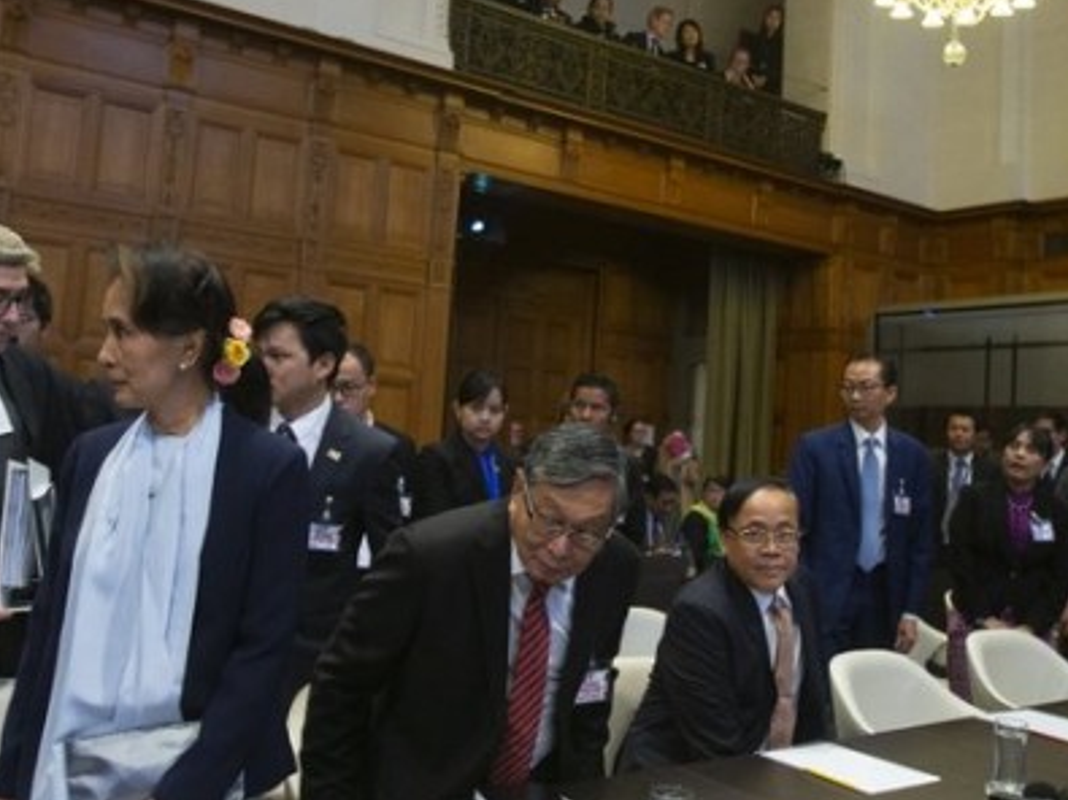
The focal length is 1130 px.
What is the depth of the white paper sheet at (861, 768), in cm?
220.5
